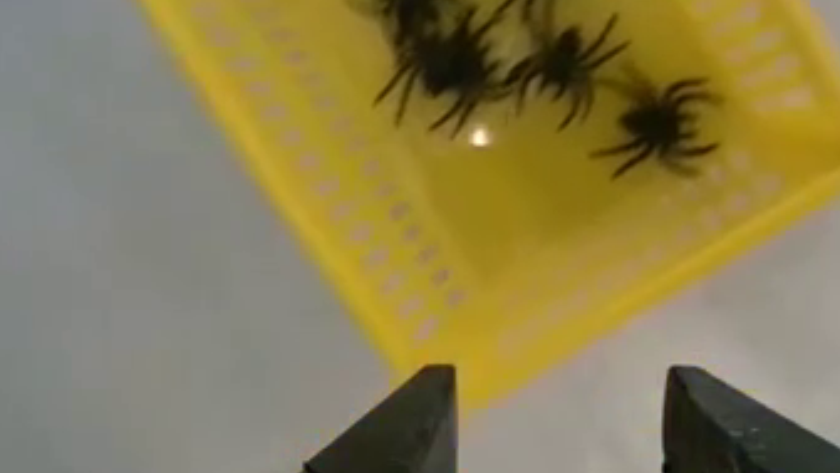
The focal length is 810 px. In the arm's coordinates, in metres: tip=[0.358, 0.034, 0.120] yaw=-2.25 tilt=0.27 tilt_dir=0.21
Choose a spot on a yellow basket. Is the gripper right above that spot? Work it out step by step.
Yellow basket: pixel (494, 253)
Spot straight below the gripper: (619, 305)
Error right in the picture ~ -0.037 m
Error up in the picture ~ 0.002 m
Picture right, in the arm's axes = (cos(yaw), sin(yaw)) = (cos(-2.25), sin(-2.25)) = (-0.628, -0.778)
Picture up, in the arm's axes = (-sin(yaw), cos(yaw)) = (0.778, -0.628)
Move = error right * picture right + error up * picture up = -0.037 * (-0.628, -0.778) + 0.002 * (0.778, -0.628) = (0.025, 0.028) m
Target = tip + move = (0.358, 0.034) + (0.025, 0.028) = (0.383, 0.062) m
Length of the move = sqrt(0.025**2 + 0.028**2) = 0.038 m
Lined up (within 0.02 m)? 0.038 >= 0.02, so no
